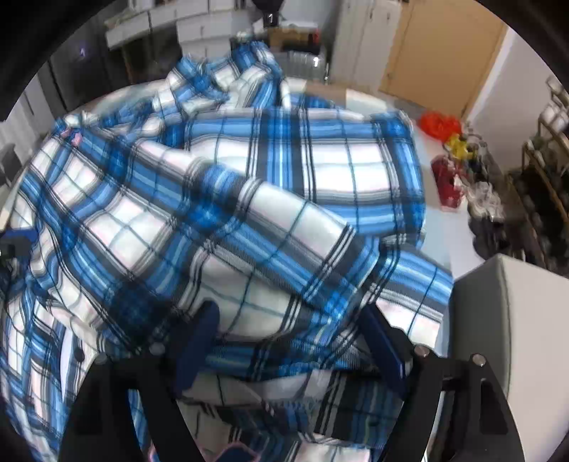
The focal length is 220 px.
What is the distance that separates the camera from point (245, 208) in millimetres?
116

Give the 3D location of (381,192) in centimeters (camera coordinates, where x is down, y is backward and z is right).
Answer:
(-3.6, -13.2, 5.9)

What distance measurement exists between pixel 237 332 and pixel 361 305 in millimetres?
65

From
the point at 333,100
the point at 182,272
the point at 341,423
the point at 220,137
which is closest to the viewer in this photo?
the point at 341,423

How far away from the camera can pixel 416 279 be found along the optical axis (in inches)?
4.17

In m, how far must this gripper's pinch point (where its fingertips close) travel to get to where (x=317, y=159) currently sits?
0.10

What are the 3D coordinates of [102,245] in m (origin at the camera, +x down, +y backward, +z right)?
(-0.002, -0.109, -0.127)

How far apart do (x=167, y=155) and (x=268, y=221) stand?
9.1cm

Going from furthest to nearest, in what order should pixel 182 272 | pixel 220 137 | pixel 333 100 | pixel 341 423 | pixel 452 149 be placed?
pixel 452 149
pixel 333 100
pixel 220 137
pixel 182 272
pixel 341 423

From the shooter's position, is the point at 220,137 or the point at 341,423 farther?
the point at 220,137

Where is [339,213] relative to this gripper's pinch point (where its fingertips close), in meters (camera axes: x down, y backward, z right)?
(-0.057, -0.001, 0.028)

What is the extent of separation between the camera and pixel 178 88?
7.90 inches

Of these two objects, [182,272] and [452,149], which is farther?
[452,149]

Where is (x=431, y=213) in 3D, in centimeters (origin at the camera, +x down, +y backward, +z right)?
(-3.0, -16.5, 12.4)

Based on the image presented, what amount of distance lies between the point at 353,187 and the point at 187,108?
20.7cm

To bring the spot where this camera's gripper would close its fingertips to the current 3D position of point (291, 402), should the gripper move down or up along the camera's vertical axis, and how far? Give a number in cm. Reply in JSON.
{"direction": "down", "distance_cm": 4.5}

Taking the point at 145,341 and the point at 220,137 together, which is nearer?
the point at 145,341

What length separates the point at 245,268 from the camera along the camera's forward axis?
113 mm

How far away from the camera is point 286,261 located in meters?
0.11

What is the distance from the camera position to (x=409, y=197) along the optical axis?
5.17 inches

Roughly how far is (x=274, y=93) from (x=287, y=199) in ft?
0.53

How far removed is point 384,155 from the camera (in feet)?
0.46

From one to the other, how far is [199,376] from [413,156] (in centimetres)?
20.8

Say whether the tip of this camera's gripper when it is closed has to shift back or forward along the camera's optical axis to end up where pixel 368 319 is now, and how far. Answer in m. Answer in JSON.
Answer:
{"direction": "back", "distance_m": 0.032}

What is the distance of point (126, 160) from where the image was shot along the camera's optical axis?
0.423ft

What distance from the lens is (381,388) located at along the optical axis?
0.09 metres
